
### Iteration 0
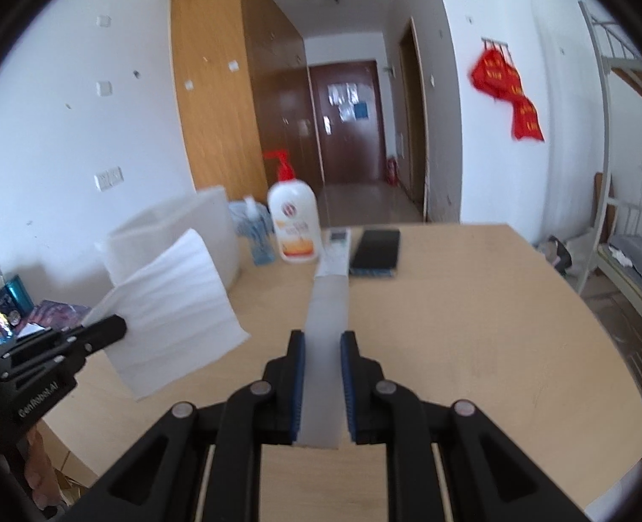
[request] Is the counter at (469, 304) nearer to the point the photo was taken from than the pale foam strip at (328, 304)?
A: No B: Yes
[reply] A: No
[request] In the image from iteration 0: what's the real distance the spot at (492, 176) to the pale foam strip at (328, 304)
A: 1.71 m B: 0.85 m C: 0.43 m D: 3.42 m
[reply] A: 1.71 m

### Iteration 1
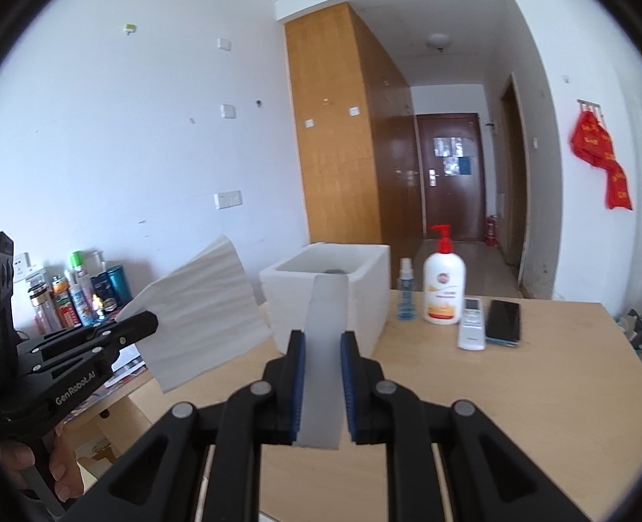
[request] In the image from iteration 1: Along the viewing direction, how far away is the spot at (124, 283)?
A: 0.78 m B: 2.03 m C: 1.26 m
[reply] A: 0.78 m
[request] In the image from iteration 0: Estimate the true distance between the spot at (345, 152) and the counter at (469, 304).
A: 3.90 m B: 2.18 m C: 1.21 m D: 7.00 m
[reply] A: 3.90 m
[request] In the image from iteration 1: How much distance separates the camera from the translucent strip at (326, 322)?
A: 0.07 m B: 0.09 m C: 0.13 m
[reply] C: 0.13 m
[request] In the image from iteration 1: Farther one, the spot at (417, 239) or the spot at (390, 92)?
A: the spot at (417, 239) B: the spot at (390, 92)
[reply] A: the spot at (417, 239)
